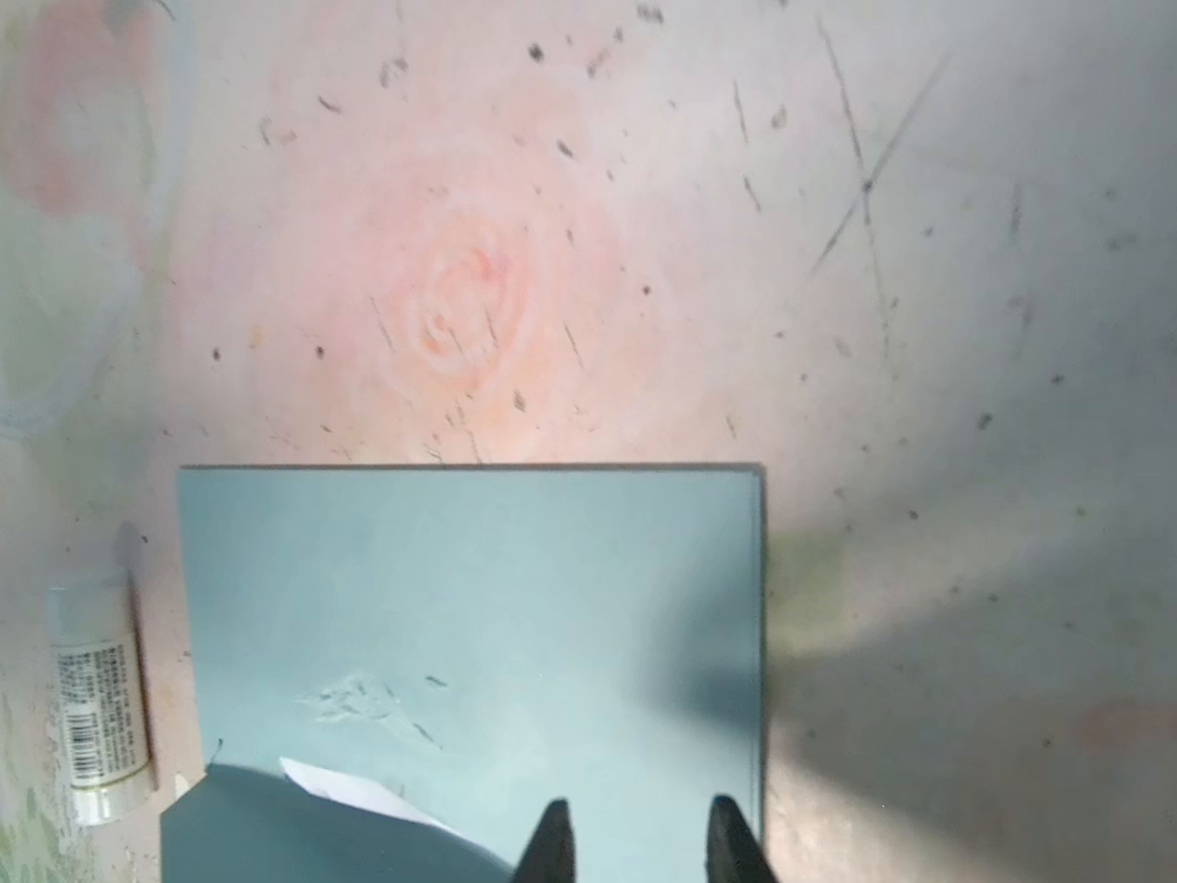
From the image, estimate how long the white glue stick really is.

About 9.5 centimeters.

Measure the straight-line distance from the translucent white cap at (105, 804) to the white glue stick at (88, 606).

About 7.8 centimeters.

